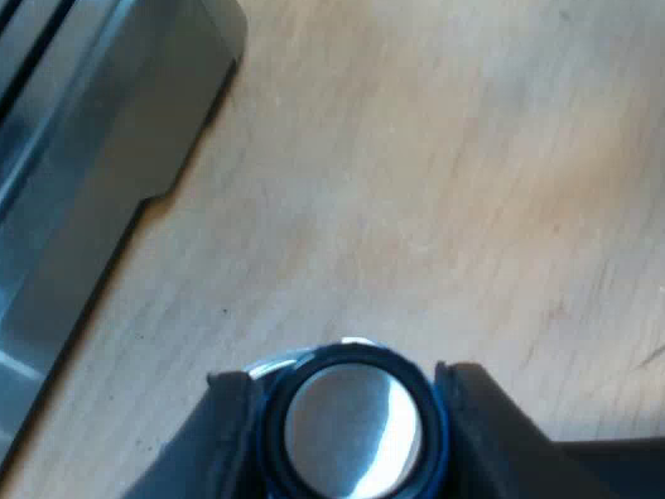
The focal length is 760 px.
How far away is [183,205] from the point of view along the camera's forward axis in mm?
267

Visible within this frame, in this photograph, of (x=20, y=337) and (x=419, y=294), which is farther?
(x=419, y=294)

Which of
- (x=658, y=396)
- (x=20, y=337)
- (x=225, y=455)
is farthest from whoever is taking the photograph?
(x=658, y=396)

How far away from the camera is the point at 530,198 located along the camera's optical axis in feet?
0.856

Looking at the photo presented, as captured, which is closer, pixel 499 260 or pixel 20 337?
pixel 20 337

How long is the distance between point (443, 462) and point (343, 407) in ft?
0.047

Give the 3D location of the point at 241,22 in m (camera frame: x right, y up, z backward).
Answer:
(-0.032, 0.080, -0.271)

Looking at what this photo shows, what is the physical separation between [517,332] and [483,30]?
11.9 centimetres

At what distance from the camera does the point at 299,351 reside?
0.240 meters

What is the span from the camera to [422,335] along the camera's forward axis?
0.796 ft

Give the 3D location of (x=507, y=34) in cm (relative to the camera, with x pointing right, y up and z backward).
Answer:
(6.6, 8.0, -29.0)

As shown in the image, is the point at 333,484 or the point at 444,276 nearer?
the point at 333,484

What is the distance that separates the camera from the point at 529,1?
296 millimetres

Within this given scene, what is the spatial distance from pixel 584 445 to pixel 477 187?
0.318 ft

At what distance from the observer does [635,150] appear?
26.6cm

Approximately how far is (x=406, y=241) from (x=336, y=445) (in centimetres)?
16.3

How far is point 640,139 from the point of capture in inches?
10.56

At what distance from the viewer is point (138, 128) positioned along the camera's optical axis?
0.231 meters

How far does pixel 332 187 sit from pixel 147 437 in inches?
4.04

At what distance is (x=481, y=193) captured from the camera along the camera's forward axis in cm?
26.3

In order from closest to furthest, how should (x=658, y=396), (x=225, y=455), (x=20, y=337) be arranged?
(x=225, y=455), (x=20, y=337), (x=658, y=396)

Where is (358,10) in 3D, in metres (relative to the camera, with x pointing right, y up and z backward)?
(0.010, 0.092, -0.298)

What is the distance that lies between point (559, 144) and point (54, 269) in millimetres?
171
